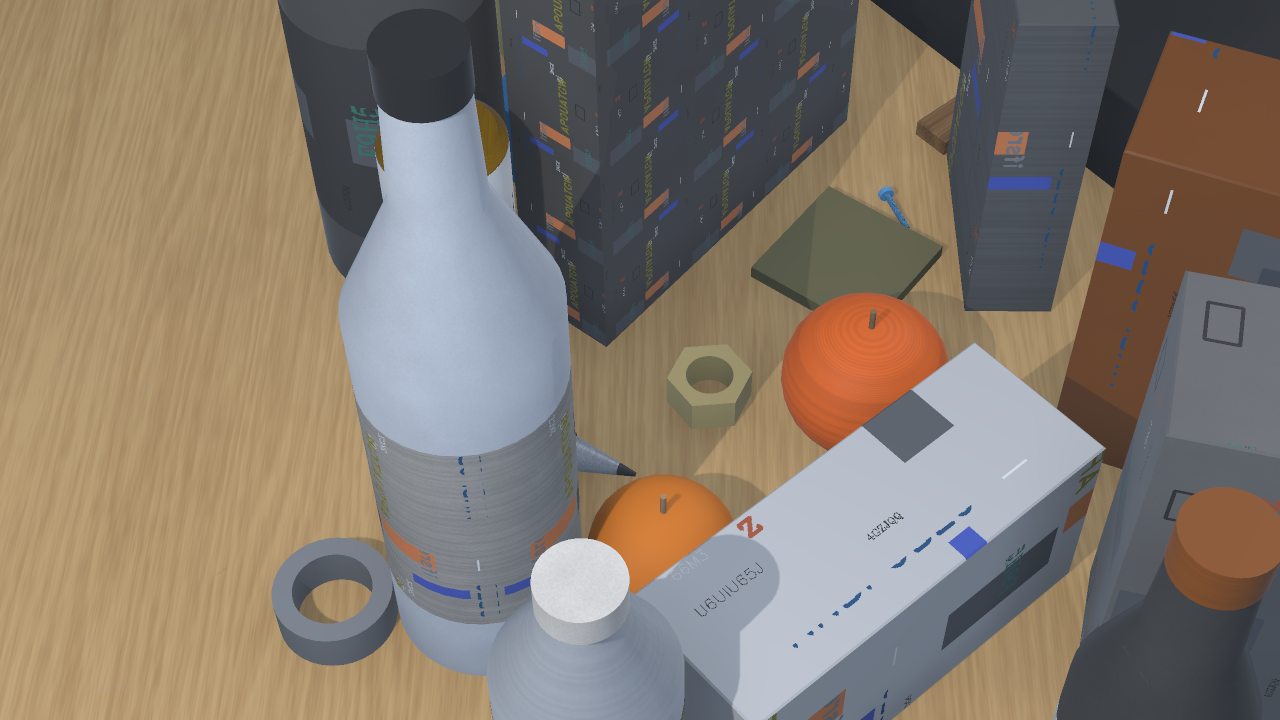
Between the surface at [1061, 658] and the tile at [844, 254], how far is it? 22.0 cm
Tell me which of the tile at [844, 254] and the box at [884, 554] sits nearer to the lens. the box
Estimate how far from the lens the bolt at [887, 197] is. 93.1 cm
